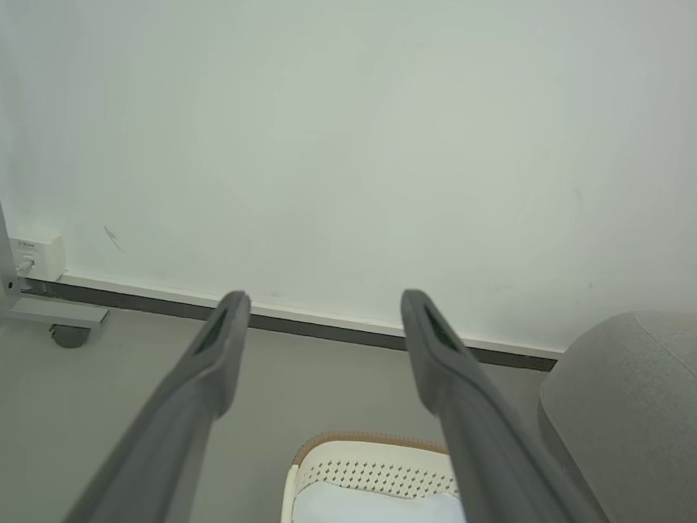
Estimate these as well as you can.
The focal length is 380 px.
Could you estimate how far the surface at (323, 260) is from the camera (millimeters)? About 792 mm.
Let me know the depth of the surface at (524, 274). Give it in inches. About 33.2 in.
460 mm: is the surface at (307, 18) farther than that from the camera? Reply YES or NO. YES.
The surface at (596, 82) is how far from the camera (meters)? About 0.666 m.
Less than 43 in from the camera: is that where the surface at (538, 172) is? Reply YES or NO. YES.
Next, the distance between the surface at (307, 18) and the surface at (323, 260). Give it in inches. About 16.9 in.
